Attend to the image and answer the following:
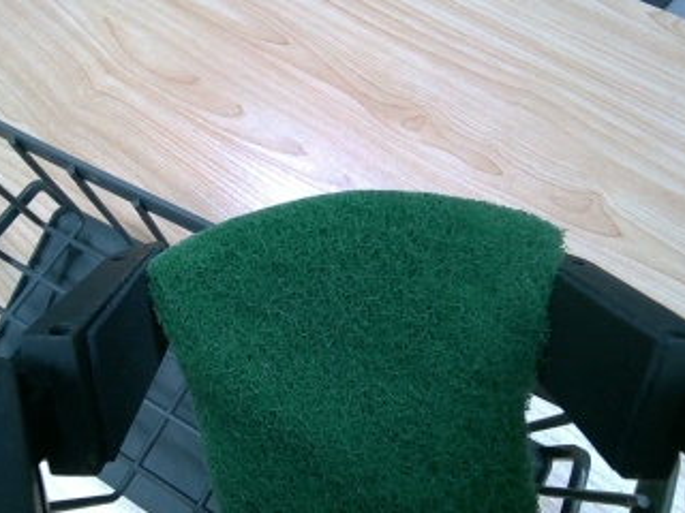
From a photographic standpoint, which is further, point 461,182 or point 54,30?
point 54,30

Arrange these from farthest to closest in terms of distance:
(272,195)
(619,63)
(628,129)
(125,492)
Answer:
(619,63) → (628,129) → (272,195) → (125,492)

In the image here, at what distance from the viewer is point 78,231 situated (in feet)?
0.635

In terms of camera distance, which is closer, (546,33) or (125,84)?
(125,84)

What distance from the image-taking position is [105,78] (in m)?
0.293

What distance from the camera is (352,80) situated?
0.966ft

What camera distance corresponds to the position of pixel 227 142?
0.273 meters

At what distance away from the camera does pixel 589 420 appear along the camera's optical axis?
79mm

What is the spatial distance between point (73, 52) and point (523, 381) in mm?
347

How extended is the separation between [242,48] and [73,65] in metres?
0.115

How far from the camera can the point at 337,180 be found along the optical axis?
26.3 centimetres

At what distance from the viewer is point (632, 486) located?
0.662 feet

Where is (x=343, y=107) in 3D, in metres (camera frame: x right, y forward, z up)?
(0.000, 0.285, 0.091)

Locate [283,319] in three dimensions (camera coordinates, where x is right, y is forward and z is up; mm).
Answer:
(-10, 80, -11)

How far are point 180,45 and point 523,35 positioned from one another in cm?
22.6

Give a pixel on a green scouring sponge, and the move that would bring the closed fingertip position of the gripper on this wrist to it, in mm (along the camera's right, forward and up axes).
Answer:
(354, 353), offset (3, -33, -10)

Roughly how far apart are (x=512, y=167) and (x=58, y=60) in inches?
11.80

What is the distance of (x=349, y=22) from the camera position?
0.316 metres
